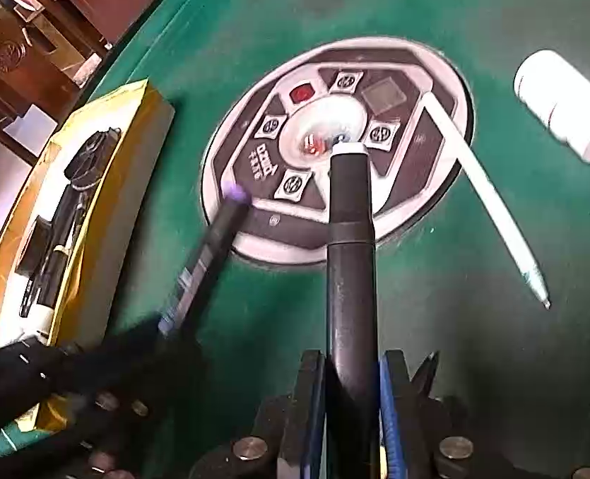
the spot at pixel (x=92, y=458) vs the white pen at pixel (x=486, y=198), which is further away white pen at pixel (x=486, y=198)
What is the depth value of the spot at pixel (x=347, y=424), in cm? 10.8
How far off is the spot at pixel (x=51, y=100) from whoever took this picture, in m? 1.025
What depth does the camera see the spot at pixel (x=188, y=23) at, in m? 0.485
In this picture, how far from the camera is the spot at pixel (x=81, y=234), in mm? 274
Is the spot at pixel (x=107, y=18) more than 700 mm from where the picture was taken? Yes
